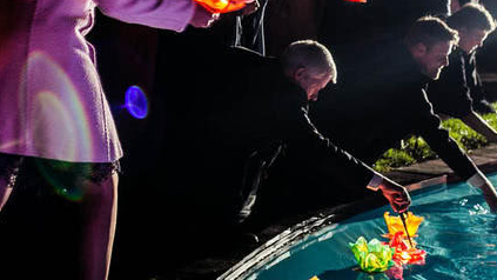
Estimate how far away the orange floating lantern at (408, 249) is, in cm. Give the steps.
Endpoints: (392, 252), (426, 252)
True span ≈ 16.7 cm
Span in the image = 426 − 392 = 34 px
Focal length ≈ 820 px
Depth = focal length × true span / span in the image = 820 × 16.7 / 34 = 402.8 cm
